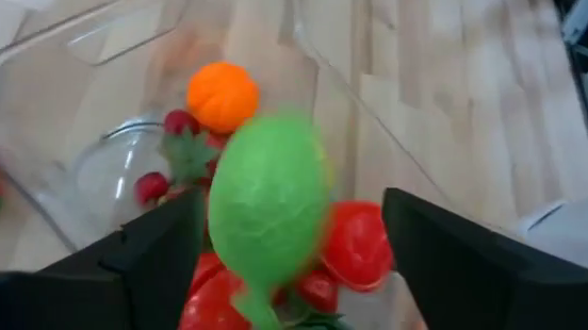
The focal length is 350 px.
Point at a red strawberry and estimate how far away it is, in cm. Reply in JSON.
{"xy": [179, 120], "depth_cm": 23.2}
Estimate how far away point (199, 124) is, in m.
0.237
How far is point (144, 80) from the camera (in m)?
0.262
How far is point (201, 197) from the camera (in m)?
0.099
